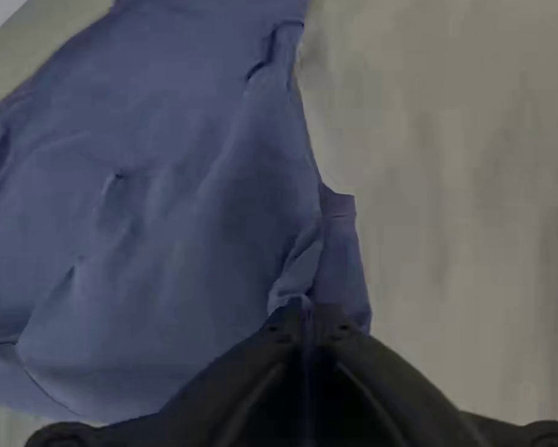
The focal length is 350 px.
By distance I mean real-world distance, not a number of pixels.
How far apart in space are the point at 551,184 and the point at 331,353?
17.2 centimetres

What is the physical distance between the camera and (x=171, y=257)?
213 mm

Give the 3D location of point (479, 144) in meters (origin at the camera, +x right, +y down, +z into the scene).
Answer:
(0.122, -0.045, 0.182)

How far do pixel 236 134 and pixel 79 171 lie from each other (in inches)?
6.18

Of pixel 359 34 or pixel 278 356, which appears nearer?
pixel 278 356

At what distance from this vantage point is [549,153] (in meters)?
0.164

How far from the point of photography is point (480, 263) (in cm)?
16.3

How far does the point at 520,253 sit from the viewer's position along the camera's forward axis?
0.512 feet

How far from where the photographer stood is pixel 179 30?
0.287 metres

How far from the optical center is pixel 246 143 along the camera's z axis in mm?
214

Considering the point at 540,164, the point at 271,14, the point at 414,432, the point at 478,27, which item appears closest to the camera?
the point at 414,432

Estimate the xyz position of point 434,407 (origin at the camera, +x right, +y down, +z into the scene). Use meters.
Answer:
(0.031, 0.040, 0.061)

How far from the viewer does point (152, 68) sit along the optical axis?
0.279 meters

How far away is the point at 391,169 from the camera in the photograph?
0.196 metres

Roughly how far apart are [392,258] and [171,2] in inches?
13.26

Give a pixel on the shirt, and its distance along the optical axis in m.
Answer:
(130, 142), 0.260 m

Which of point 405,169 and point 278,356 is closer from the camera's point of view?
point 278,356

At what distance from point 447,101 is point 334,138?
80 mm
